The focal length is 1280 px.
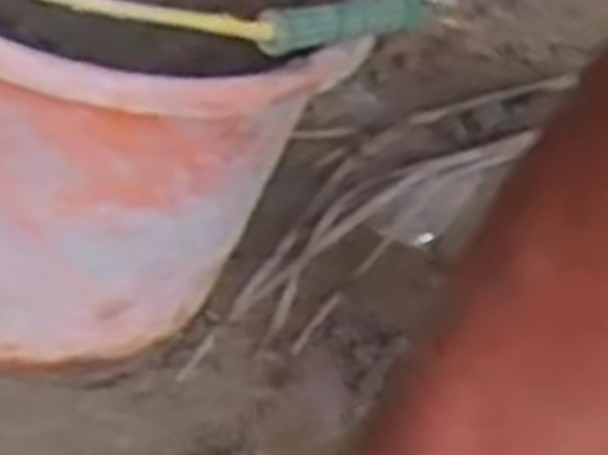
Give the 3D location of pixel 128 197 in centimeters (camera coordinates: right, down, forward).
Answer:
(-7.7, -1.3, 55.8)

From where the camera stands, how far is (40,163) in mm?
537

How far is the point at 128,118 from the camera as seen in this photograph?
51.9 cm

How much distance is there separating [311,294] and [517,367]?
37.1 cm

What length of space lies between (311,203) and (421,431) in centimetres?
41.8

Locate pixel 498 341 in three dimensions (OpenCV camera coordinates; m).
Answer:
(0.057, 0.033, 0.384)

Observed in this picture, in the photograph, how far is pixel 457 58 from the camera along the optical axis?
1025 millimetres

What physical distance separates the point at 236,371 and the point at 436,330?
292 mm

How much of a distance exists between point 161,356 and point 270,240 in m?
0.132

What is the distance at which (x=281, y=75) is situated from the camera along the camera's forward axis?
0.521 metres

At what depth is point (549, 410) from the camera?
0.377m

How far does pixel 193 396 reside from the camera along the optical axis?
2.212 feet

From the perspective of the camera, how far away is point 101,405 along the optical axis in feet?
2.138

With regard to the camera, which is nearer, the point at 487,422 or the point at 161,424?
the point at 487,422

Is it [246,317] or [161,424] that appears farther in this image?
[246,317]

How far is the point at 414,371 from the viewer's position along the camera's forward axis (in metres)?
0.418

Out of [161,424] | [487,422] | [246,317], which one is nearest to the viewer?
[487,422]

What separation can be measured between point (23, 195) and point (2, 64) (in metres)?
0.083

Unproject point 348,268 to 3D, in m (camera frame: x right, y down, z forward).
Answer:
(0.026, 0.024, 0.771)

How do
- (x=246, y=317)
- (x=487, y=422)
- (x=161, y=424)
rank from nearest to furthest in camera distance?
(x=487, y=422)
(x=161, y=424)
(x=246, y=317)

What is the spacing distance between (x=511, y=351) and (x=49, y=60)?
211mm

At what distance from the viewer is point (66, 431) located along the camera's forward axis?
63.7cm
